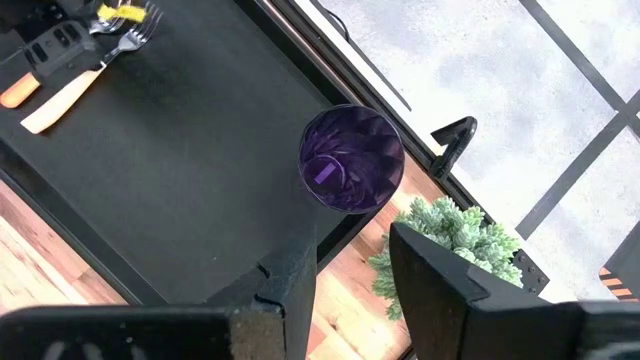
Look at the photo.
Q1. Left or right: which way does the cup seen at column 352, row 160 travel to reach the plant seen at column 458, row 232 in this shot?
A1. right

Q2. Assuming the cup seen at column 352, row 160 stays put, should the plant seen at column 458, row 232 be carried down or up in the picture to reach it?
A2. up

